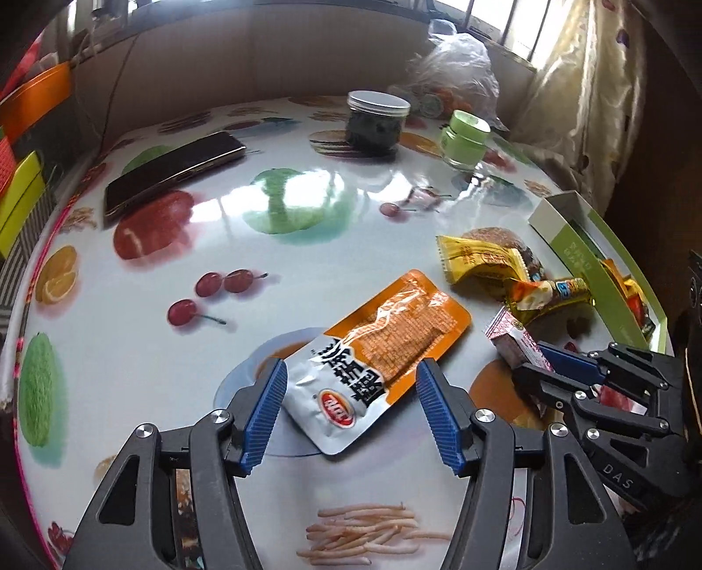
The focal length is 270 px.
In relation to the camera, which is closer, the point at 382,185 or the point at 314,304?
the point at 314,304

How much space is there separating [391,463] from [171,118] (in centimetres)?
54.7

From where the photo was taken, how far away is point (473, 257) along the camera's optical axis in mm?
175

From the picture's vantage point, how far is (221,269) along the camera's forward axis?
163 mm

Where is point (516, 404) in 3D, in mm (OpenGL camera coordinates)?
(106, -69, -136)

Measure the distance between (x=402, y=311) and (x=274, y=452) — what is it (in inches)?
4.11

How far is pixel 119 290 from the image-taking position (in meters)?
0.141

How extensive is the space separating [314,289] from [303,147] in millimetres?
191

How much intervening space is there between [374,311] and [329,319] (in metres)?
0.026

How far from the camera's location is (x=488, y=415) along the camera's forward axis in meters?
0.073

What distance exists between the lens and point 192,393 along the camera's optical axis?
0.119 metres

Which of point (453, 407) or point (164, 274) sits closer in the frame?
point (453, 407)

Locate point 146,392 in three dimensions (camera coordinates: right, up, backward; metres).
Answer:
(-0.113, -0.055, -0.112)

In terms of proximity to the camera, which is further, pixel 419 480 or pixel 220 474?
pixel 419 480

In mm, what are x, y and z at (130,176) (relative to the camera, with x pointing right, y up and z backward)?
(-236, 127, -199)

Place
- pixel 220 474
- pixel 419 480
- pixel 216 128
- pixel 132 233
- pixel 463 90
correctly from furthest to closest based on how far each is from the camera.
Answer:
pixel 463 90
pixel 216 128
pixel 132 233
pixel 419 480
pixel 220 474

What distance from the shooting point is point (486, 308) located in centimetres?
17.4

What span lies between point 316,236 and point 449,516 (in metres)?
0.197

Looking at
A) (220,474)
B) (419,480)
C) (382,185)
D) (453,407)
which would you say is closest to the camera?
(220,474)

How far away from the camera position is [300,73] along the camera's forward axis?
367 mm

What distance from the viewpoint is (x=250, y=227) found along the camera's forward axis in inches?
7.33

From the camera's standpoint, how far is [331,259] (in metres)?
0.179

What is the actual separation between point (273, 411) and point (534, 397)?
0.518 feet
